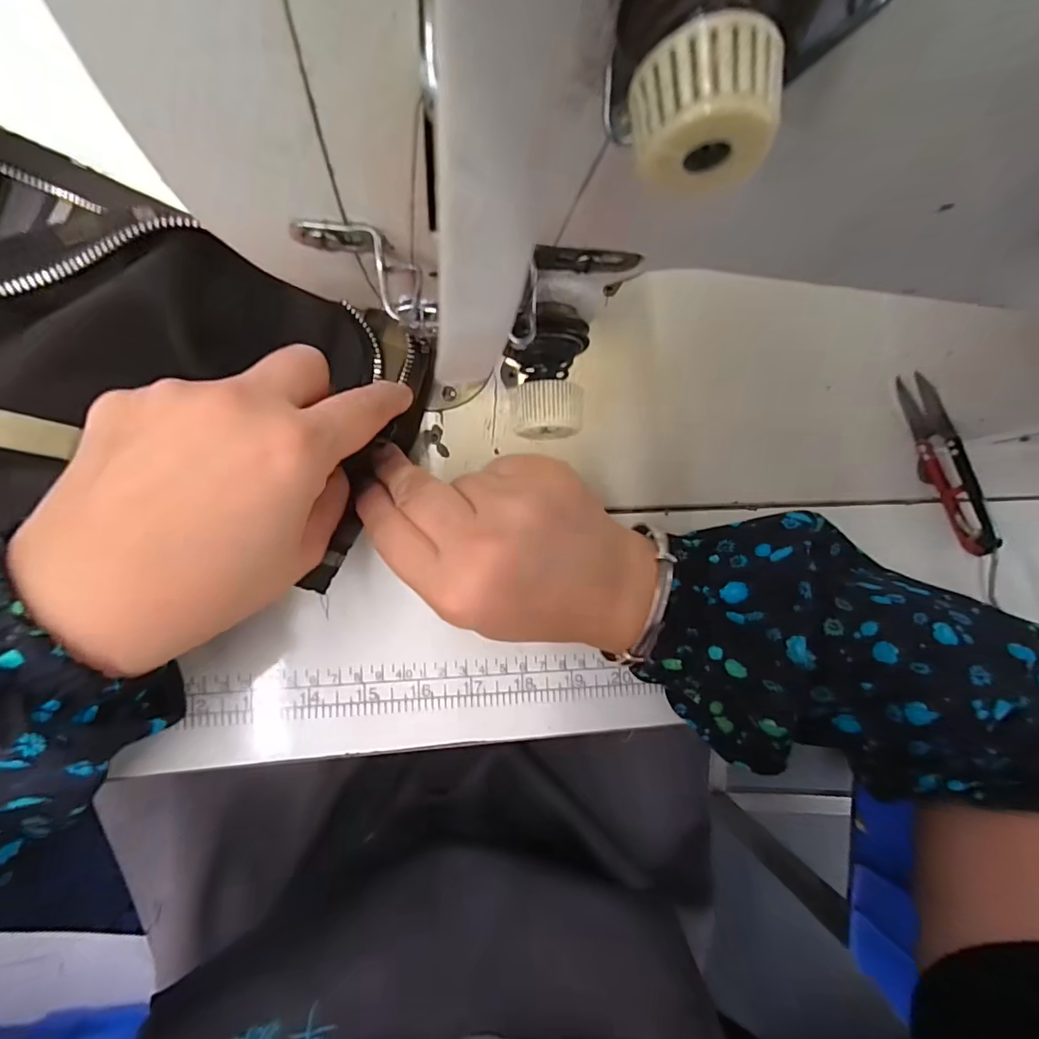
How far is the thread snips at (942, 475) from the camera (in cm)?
28.5
